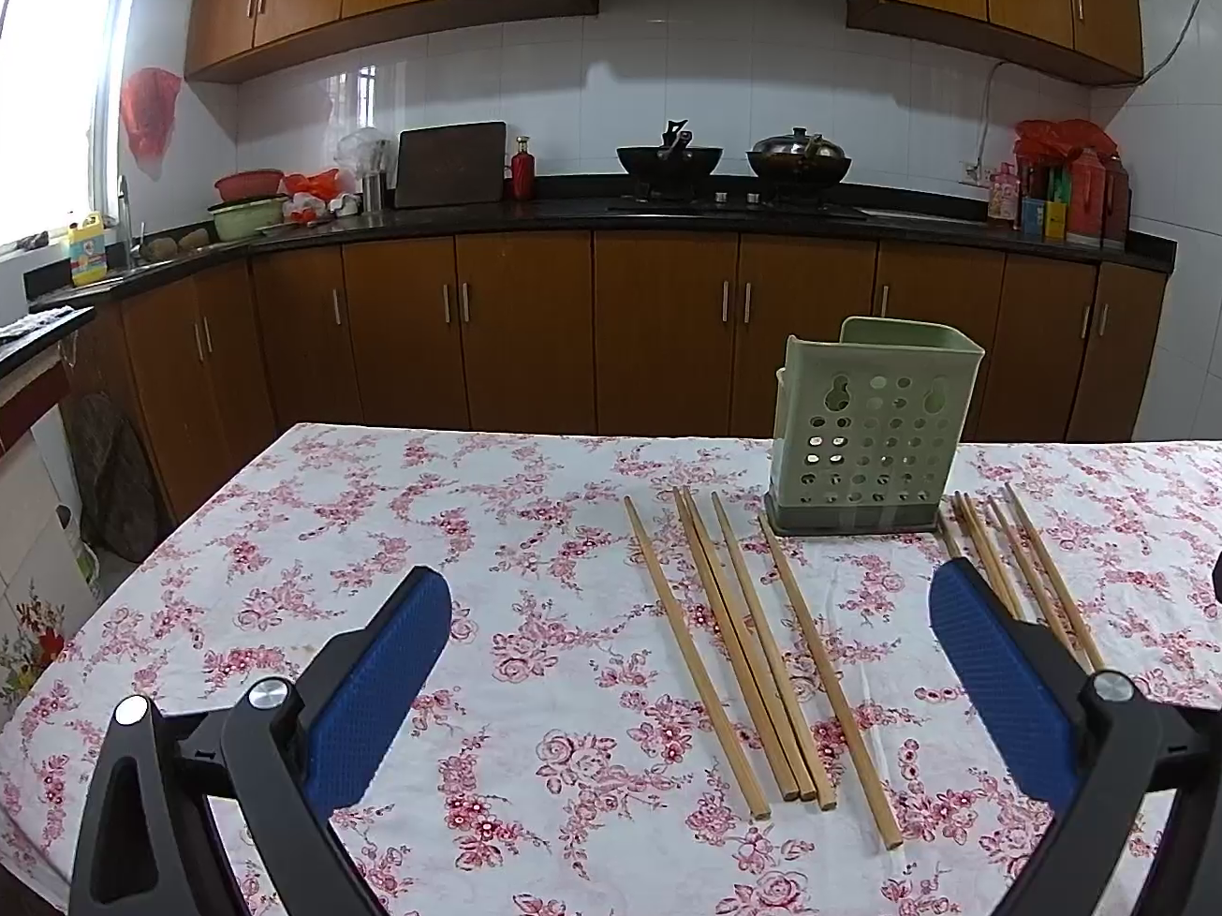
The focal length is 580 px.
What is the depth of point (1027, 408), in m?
1.658
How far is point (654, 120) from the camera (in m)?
1.839
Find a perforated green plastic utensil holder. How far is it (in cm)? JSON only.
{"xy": [872, 408], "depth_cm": 36.1}
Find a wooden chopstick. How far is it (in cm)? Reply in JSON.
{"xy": [752, 793], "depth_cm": 20.7}
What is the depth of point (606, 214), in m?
1.461
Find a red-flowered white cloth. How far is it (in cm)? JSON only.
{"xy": [554, 827], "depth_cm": 18.7}
